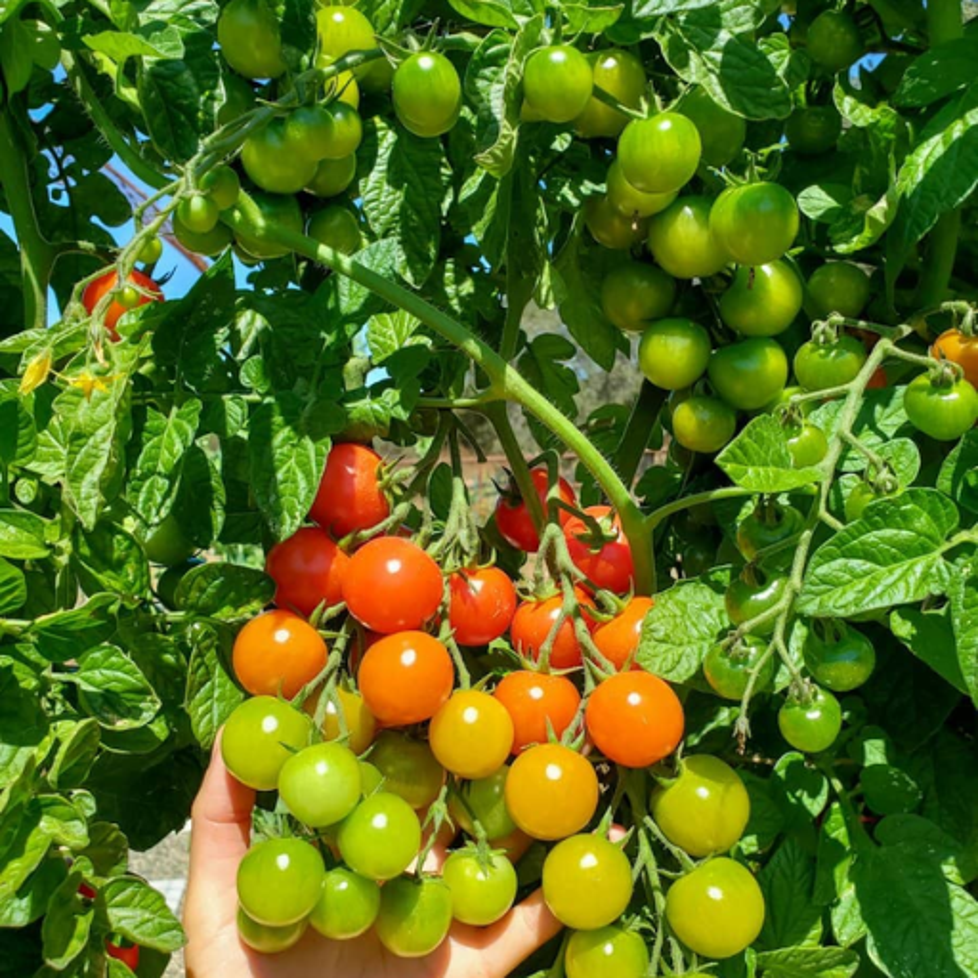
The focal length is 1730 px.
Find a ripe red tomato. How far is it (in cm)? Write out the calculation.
Location: (392, 585)
Endpoints: (346, 574), (440, 598)
Apparent size = √((440 − 346)² + (598 − 574)²) = 97 px
Real size ≈ 2.7 cm
Depth = focal length × real size / apparent size = 1730 × 2.7 / 97 = 48.2 cm
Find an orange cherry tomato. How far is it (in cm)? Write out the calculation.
Location: (635, 719)
Endpoints: (591, 696), (679, 742)
Apparent size = √((679 − 591)² + (742 − 696)²) = 99 px
Real size ≈ 2.7 cm
Depth = focal length × real size / apparent size = 1730 × 2.7 / 99 = 47.2 cm
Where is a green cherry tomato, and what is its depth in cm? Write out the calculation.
Location: (701, 807)
Endpoints: (690, 854), (715, 757)
Apparent size = √((715 − 690)² + (854 − 757)²) = 100 px
Real size ≈ 2.8 cm
Depth = focal length × real size / apparent size = 1730 × 2.8 / 100 = 48.4 cm
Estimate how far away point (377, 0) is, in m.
0.497
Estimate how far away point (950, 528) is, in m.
0.454
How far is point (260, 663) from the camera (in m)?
0.491
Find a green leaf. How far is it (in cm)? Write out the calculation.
Location: (881, 556)
Endpoints: (797, 610), (956, 509)
Apparent size = √((956 − 797)² + (610 − 509)²) = 188 px
Real size ≈ 4.9 cm
Depth = focal length × real size / apparent size = 1730 × 4.9 / 188 = 45.1 cm
